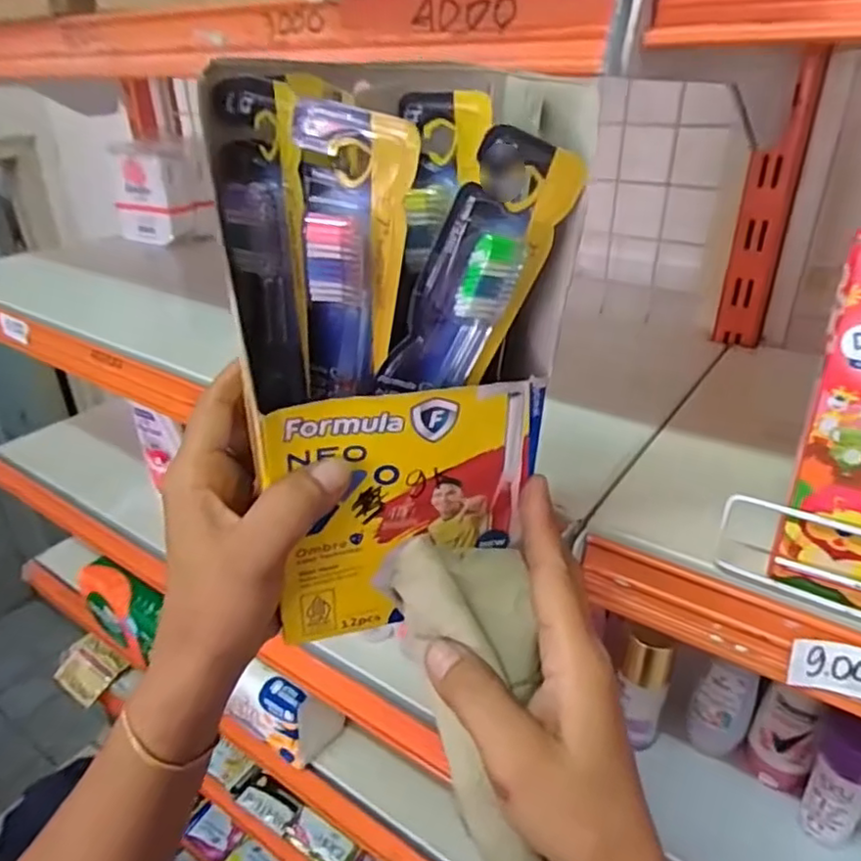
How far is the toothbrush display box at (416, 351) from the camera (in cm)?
26.7
